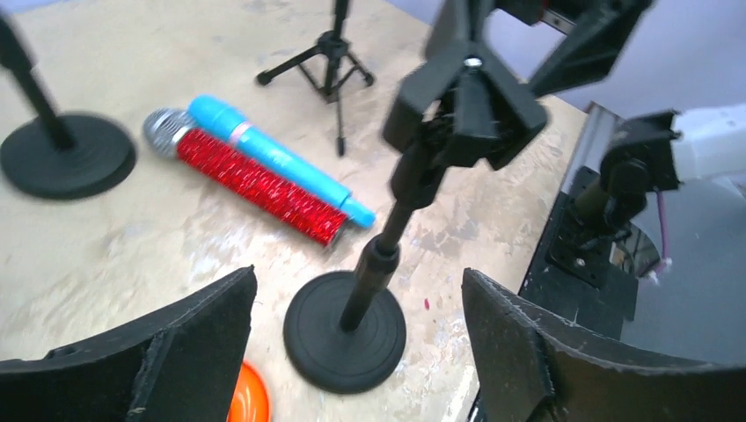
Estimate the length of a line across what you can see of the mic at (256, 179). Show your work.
Actual size ~ 22.1 cm
Opposite edges: (146, 118), (340, 226)
Size in pixels = sqrt((340 - 146)**2 + (226 - 118)**2) = 222 px
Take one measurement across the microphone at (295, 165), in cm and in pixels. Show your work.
Actual size ~ 23.3 cm
Opposite edges: (191, 101), (375, 215)
Size in pixels = sqrt((375 - 191)**2 + (215 - 101)**2) = 216 px
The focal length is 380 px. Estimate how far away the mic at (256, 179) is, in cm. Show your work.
Depth = focal length * actual size / size in pixels = 380 * 22.1 / 222 = 37.8 cm
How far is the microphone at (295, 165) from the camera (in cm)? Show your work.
Depth = focal length * actual size / size in pixels = 380 * 23.3 / 216 = 41.0 cm
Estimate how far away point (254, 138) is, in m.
0.40
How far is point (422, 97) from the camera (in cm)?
11.6
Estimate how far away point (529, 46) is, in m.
0.67
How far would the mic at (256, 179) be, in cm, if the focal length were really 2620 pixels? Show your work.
Depth = focal length * actual size / size in pixels = 2620 * 22.1 / 222 = 260.8 cm
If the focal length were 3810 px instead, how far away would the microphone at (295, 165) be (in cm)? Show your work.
Depth = focal length * actual size / size in pixels = 3810 * 23.3 / 216 = 411.0 cm
